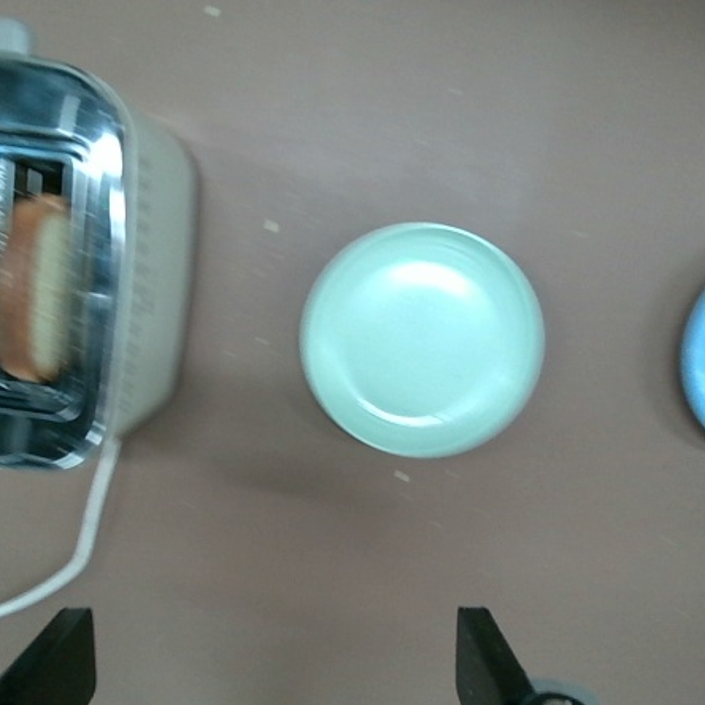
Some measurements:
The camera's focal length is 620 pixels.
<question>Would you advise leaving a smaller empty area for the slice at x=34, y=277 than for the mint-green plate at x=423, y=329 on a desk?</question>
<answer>Yes.</answer>
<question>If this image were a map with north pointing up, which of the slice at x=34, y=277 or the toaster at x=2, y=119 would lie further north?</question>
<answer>The toaster.</answer>
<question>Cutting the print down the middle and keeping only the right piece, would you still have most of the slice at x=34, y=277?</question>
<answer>No.</answer>
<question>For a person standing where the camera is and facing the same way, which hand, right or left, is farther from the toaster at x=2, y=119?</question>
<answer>Right.</answer>
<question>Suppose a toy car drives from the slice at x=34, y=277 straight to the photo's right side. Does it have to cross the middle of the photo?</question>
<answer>Yes.</answer>
